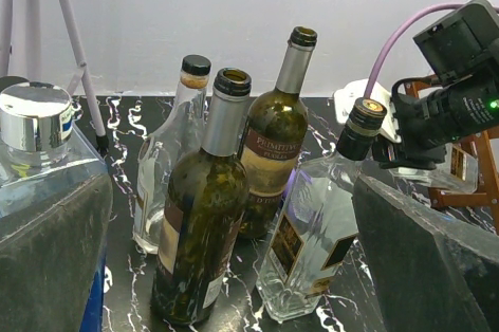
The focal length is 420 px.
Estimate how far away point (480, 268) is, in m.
0.074
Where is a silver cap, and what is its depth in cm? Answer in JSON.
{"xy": [35, 109], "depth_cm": 20.2}
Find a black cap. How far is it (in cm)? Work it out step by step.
Position in the image: (195, 65)
Endpoints: (182, 62), (210, 67)
Size in pixels = √((210 − 182)² + (67 − 62)²) = 28 px
Actual size ≈ 2.8 cm
Depth = focal length × actual size ÷ size in pixels = 420 × 2.8 ÷ 28 = 42.0 cm
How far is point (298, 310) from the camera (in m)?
0.480
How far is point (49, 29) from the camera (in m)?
0.703
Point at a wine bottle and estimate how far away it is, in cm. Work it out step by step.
Position in the image: (206, 197)
Endpoints: (168, 186), (244, 206)
Size in pixels = √((244 − 168)² + (206 − 186)²) = 79 px
Actual size ≈ 6.9 cm
Depth = focal length × actual size ÷ size in pixels = 420 × 6.9 ÷ 79 = 36.7 cm
